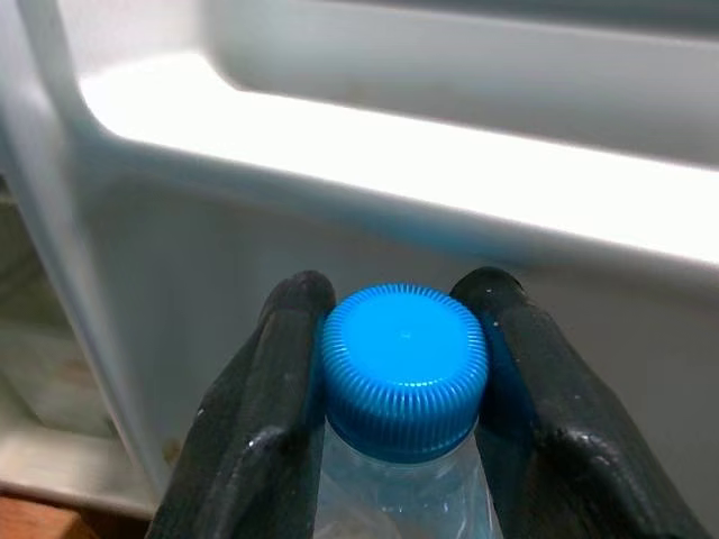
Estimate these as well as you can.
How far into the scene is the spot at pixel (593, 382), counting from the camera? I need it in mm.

63 millimetres, roughly.

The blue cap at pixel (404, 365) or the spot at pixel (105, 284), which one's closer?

The blue cap at pixel (404, 365) is the nearer one.

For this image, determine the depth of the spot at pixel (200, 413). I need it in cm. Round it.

About 6 centimetres from the camera.

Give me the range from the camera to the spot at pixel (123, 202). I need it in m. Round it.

Around 0.12 metres.

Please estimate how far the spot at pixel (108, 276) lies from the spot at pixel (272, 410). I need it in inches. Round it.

Around 4 inches, point to point.

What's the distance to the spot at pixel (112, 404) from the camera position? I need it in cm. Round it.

Somewhere near 16 centimetres.

